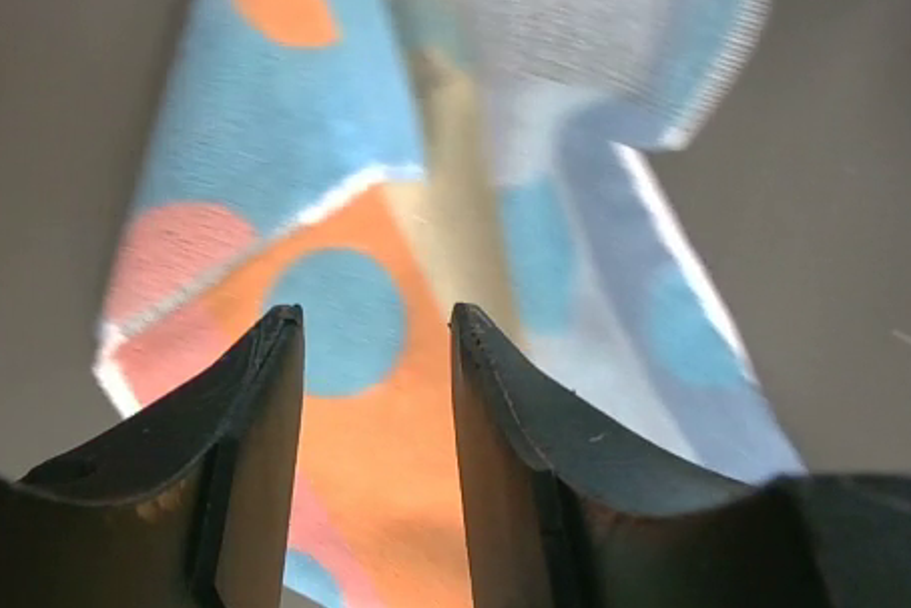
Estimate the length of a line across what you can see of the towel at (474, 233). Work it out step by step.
Actual size ≈ 19.0 cm
Edge pixels: (151, 142), (718, 303)
Size in pixels = √((718 - 151)² + (303 - 142)²) = 589 px
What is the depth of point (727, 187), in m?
0.257
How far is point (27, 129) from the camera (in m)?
0.219
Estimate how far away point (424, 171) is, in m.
0.240
